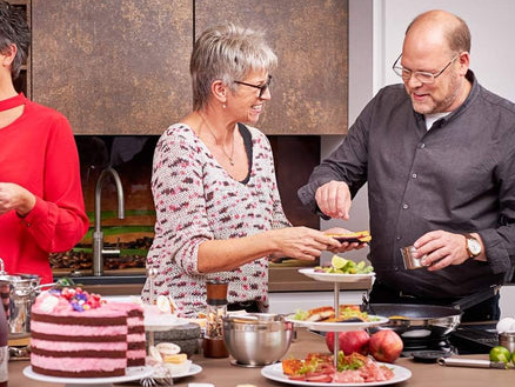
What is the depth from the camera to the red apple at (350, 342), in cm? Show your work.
Edges: (325, 341), (369, 342)
True size across the view ≈ 9.9 cm
Size in pixels = √((369 - 325)² + (342 - 341)²) = 44 px
Focal length ≈ 1030 px
Distance = focal length · true size / size in pixels = 1030 · 9.9 / 44 = 231.8 cm
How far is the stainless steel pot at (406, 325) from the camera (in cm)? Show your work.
Edges: (361, 309), (461, 313)
True size across the view ≈ 23.9 cm
Size in pixels = √((461 - 361)² + (313 - 309)²) = 100 px
Distance = focal length · true size / size in pixels = 1030 · 23.9 / 100 = 246.2 cm
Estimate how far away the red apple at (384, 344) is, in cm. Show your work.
Edges: (368, 345), (403, 345)
True size across the view ≈ 7.7 cm
Size in pixels = 403 - 368 = 35 px
Distance = focal length · true size / size in pixels = 1030 · 7.7 / 35 = 226.6 cm
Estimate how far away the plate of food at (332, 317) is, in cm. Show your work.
Edges: (291, 322), (387, 318)
True size across the view ≈ 20.1 cm
Size in pixels = √((387 - 291)² + (322 - 318)²) = 96 px
Distance = focal length · true size / size in pixels = 1030 · 20.1 / 96 = 215.7 cm
